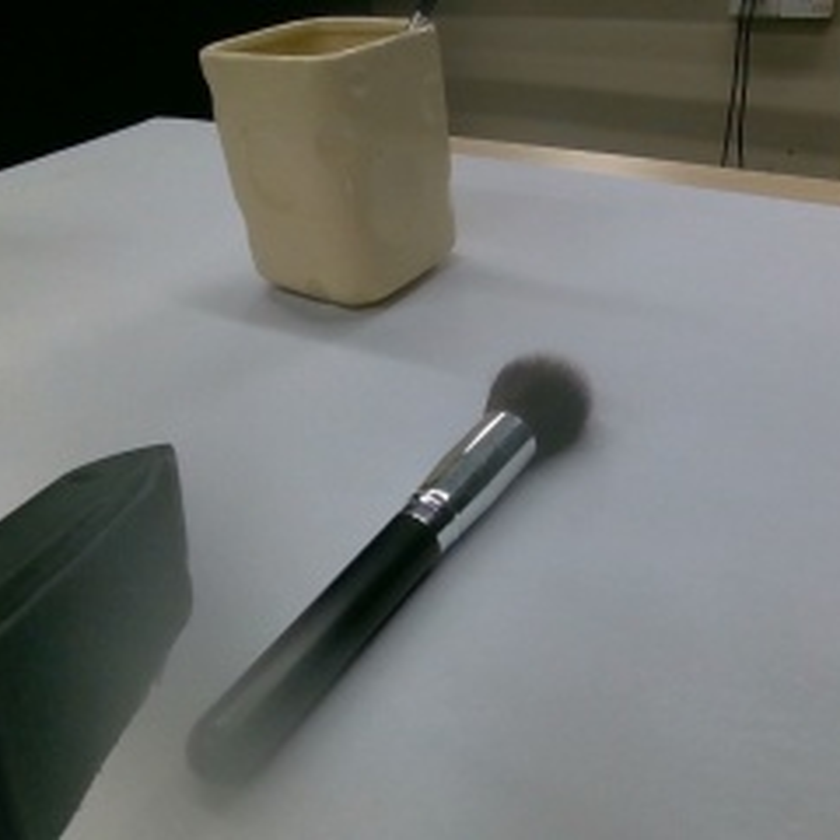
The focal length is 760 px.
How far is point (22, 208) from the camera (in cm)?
50.5
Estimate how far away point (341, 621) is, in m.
0.188
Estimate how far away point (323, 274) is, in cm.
33.8
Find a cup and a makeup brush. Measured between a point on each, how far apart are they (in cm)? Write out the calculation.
Cup: at (323, 85), depth ~ 28.6 cm
Makeup brush: at (530, 425), depth ~ 24.5 cm
Offset across the image ~ 14.8 cm
Depth offset = 28.6 - 24.5 = 4.1 cm
Distance = sqrt(offset across the image**2 + depth offset**2) = sqrt(14.8**2 + 4.1**2) = 15.4 cm
